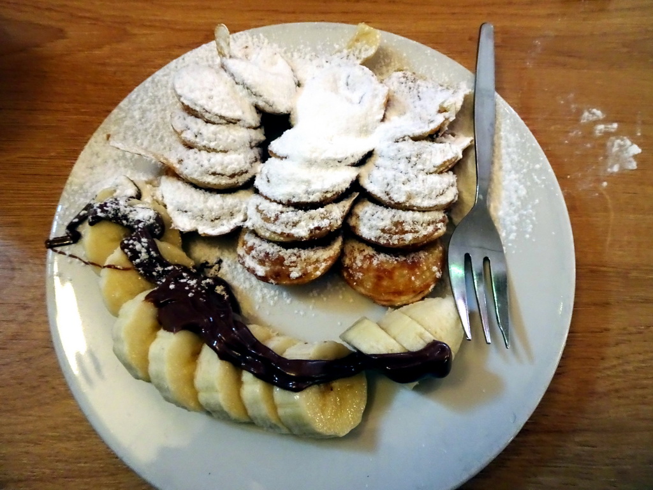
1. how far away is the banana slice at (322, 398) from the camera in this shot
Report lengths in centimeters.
24.6 cm
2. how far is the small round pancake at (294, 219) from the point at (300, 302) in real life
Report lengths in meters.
0.044 m
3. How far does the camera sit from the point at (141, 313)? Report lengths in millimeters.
256 mm
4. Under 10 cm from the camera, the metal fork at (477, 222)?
nope
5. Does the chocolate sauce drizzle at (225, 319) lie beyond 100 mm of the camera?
yep
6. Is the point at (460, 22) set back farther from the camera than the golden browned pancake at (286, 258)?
yep
